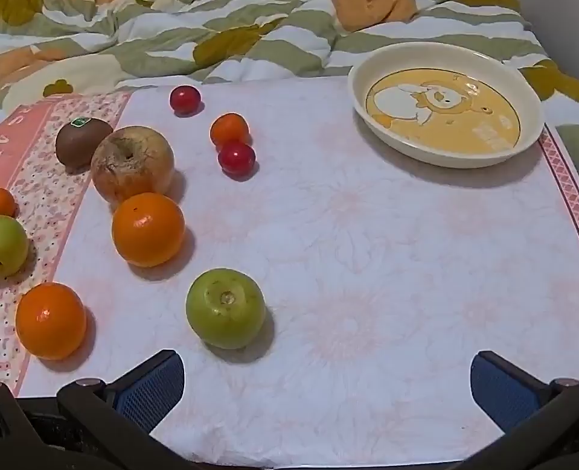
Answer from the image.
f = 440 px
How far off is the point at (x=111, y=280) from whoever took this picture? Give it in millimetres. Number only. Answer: 342
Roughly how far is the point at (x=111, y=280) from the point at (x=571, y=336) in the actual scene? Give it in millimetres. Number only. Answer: 358
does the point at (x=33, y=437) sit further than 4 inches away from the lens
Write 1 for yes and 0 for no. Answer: 0
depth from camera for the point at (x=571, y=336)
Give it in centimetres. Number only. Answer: 27.9
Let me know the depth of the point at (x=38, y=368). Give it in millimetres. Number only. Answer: 298
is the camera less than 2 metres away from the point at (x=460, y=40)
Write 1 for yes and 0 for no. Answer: 1
